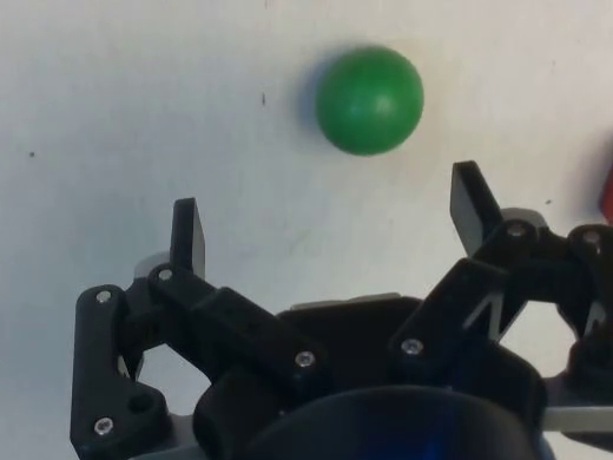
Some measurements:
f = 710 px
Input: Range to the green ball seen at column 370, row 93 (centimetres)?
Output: 28.3
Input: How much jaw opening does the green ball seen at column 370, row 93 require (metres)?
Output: 0.043
